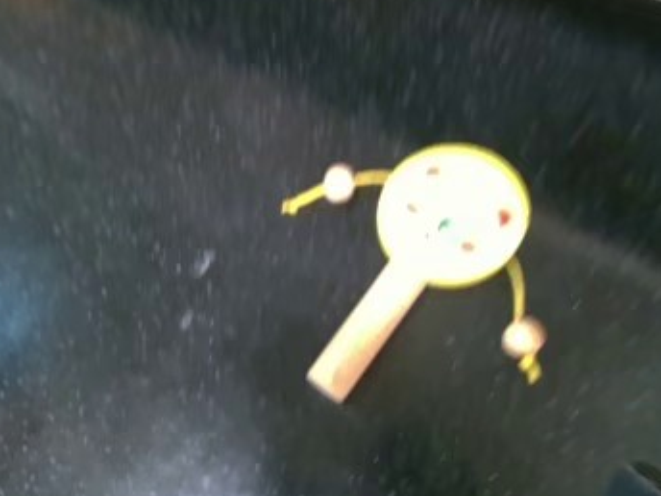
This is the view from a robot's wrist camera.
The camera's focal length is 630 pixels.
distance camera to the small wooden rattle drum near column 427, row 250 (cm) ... 22.8
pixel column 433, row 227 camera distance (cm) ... 23.2
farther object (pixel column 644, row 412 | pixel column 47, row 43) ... pixel column 47, row 43
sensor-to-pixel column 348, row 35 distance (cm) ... 27.3
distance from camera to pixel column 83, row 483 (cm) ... 22.2
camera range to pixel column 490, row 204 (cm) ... 23.3
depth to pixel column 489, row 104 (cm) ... 25.7
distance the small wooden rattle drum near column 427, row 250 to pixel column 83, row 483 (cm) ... 15.4
